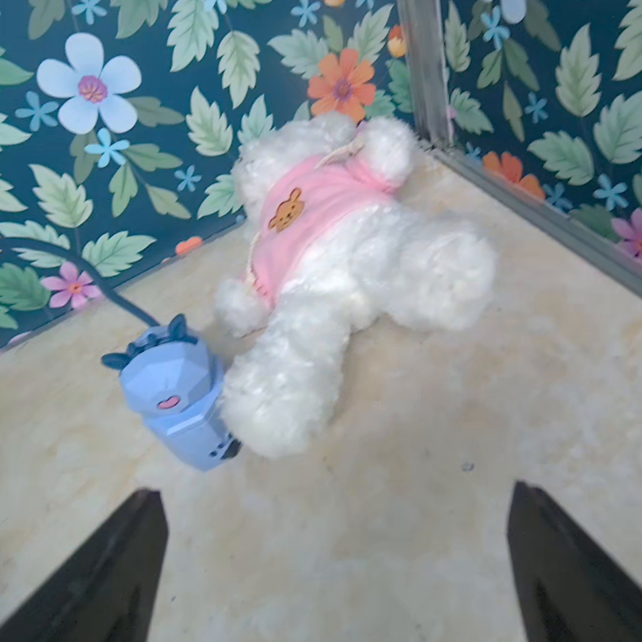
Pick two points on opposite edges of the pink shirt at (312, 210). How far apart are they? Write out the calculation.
Physical size ~ 11.8 cm
Edge pixels: (251, 265), (365, 164)
Size in the image = sqrt((365 - 251)**2 + (265 - 164)**2) = 152 px
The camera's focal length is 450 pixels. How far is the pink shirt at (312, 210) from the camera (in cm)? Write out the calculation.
Depth = focal length * physical size / size in the image = 450 * 11.8 / 152 = 34.9 cm
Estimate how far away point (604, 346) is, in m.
0.308
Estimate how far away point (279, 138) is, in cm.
40.2
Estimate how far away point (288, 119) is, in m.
0.521
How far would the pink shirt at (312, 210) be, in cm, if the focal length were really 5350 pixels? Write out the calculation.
Depth = focal length * physical size / size in the image = 5350 * 11.8 / 152 = 415.3 cm
